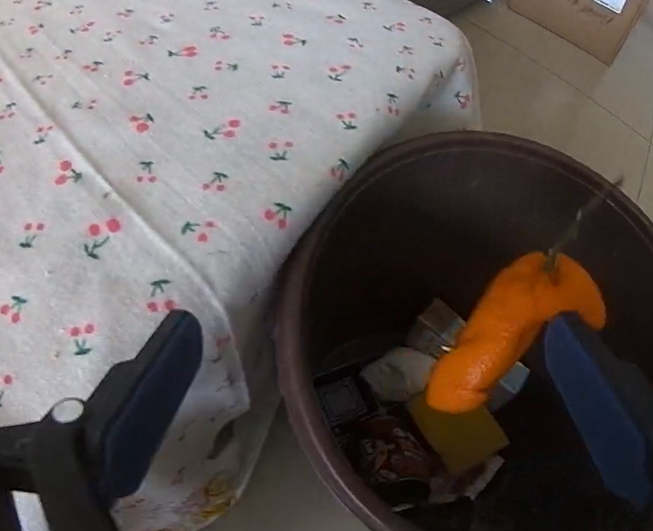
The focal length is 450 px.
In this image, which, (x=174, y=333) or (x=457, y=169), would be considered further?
(x=457, y=169)

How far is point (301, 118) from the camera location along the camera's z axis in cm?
21.0

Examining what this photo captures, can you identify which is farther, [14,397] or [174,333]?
[14,397]

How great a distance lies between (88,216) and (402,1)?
10.94 inches

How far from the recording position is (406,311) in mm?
446

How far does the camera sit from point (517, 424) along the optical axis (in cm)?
40.3

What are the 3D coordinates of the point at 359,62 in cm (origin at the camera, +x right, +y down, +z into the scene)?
(1.8, -11.7, 24.2)

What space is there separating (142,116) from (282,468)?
1.171 ft

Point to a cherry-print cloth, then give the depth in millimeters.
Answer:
[99, 115], 195 millimeters

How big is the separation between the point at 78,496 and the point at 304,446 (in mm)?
128

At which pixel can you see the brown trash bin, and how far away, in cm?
(318, 247), 20.9 cm

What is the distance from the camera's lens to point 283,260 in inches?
7.39

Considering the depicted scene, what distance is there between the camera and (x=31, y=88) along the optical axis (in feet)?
0.658

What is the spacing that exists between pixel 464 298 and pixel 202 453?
0.281 metres

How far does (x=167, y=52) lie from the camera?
0.230 metres

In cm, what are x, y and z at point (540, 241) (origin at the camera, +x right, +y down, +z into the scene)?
(16.2, -1.5, 31.6)

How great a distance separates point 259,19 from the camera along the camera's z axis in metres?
0.258

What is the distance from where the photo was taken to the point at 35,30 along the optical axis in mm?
232

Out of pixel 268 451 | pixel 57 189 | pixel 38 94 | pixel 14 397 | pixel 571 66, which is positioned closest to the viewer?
pixel 14 397
